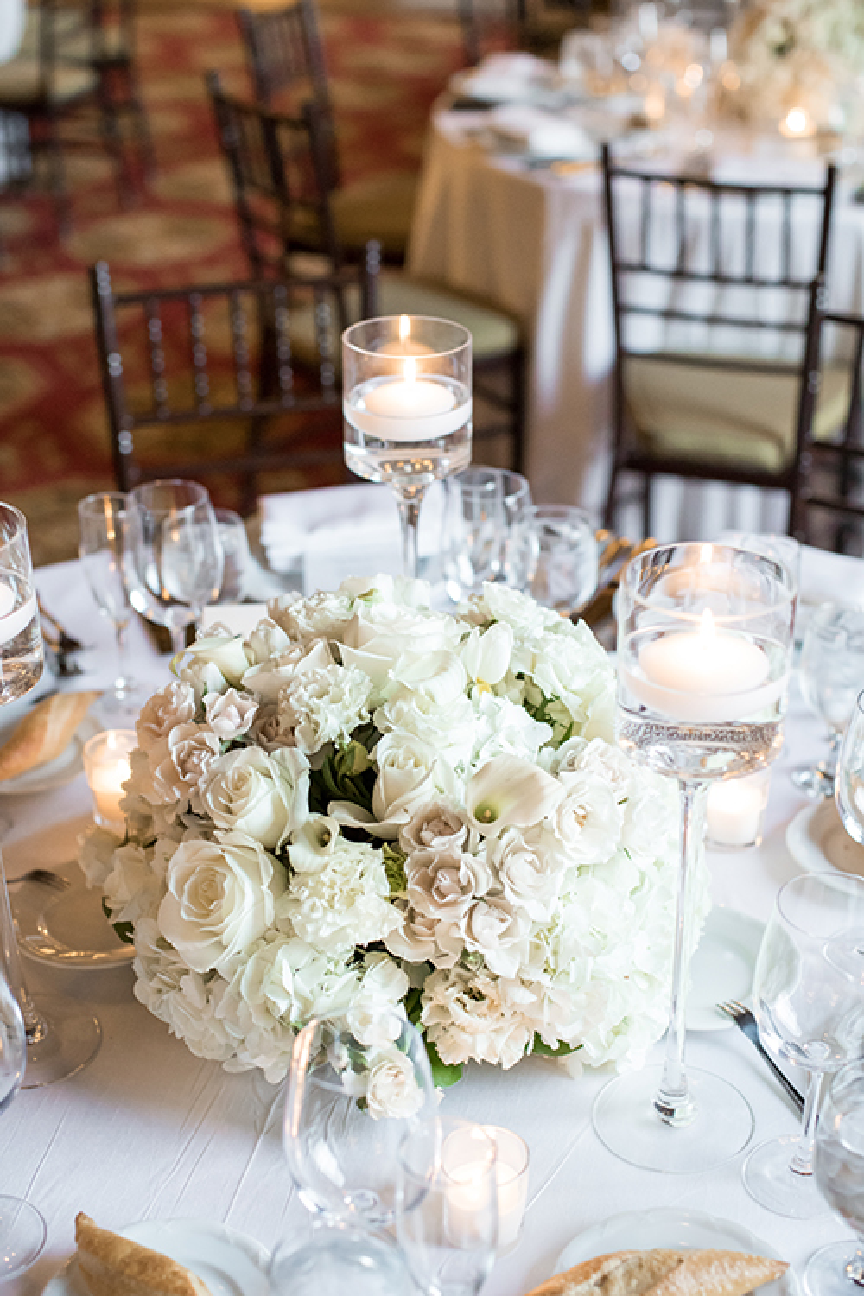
Measure longest side of the lit votive candle seen at (109, 773). (Unit: centimeters)
7 centimeters
Give me the range from the camera to the lit votive candle seen at (109, 773). (Unit: centimeters)
157 centimeters
How much length does the tall glass candle holder seen at (693, 742) have? (Unit: centimeters)
37 centimeters
What's the distance to the white charger plate seen at (723, 966) from the camera position? (Unit: centimeters)
145 centimeters
